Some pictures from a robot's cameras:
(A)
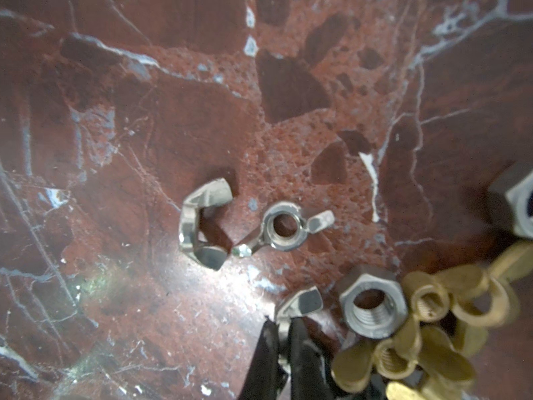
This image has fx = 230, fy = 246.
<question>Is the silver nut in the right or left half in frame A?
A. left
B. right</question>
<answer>B. right</answer>
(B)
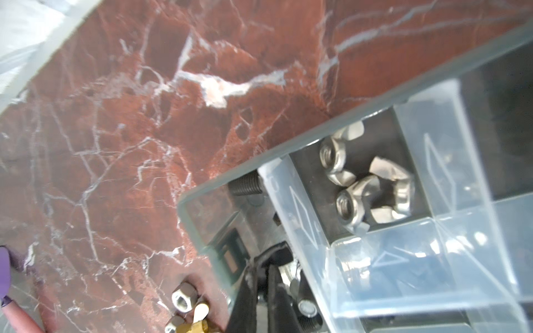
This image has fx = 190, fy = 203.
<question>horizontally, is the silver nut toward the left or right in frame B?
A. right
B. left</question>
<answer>B. left</answer>
